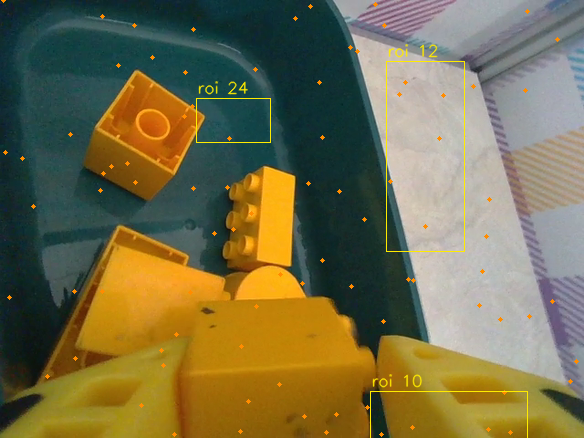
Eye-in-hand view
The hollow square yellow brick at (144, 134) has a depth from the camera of 13.6 centimeters.
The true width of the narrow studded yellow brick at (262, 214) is 3.6 centimeters.
